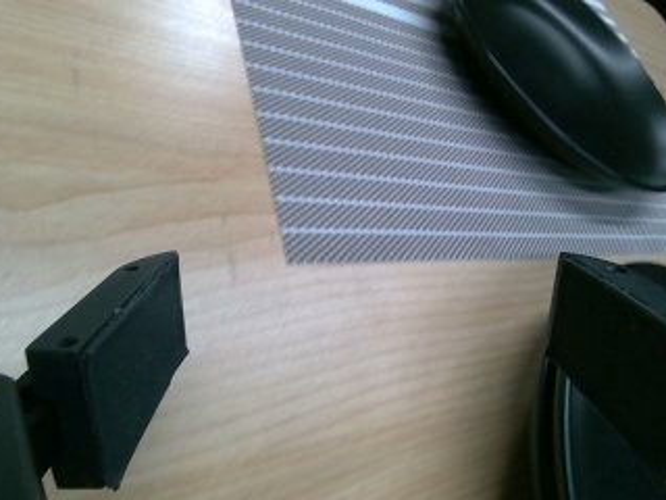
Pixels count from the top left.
The picture puts the spot at pixel (625, 192) at a depth of 30.6 centimetres.
Of the spot at pixel (513, 309) and the spot at pixel (252, 246), the camera is farther from the spot at pixel (513, 309).
The z-distance from the camera to the spot at pixel (392, 194) is 19.1 centimetres.
Seen from the camera, the spot at pixel (392, 82) lies further off than the spot at pixel (107, 194) by about 9.6 centimetres.
Between the spot at pixel (252, 246) and the spot at pixel (392, 194), the distance is 7.1 centimetres.
